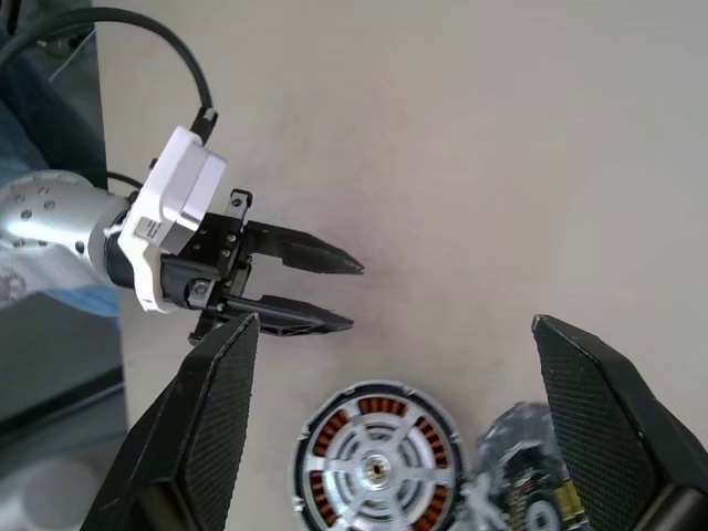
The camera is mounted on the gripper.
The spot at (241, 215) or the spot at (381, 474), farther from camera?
spot at (241, 215)
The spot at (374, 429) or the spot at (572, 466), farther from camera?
spot at (374, 429)
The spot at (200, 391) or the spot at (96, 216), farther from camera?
spot at (96, 216)
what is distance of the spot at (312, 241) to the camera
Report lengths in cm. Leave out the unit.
26.3
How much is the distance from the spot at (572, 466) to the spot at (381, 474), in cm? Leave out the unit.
14.6
